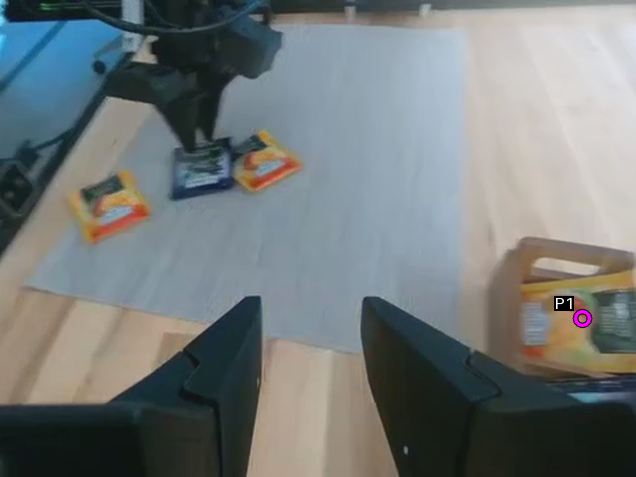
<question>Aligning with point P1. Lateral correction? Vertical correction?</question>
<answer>right by 180 mm, down by 86 mm</answer>
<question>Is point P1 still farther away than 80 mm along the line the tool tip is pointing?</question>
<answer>yes</answer>
